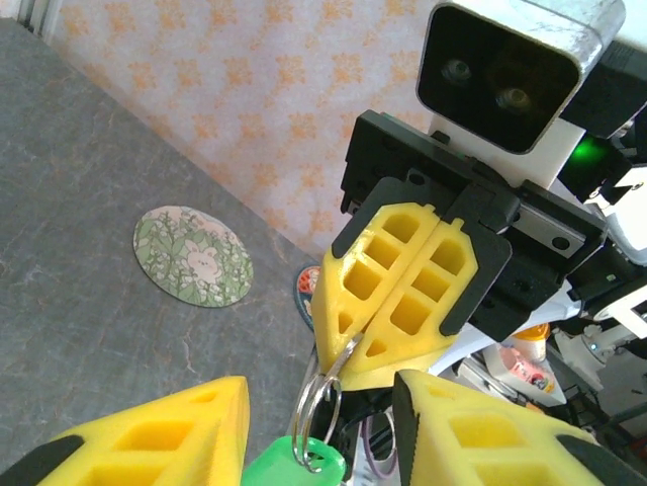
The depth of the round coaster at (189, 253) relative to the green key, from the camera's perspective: farther.
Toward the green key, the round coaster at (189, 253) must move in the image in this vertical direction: down.
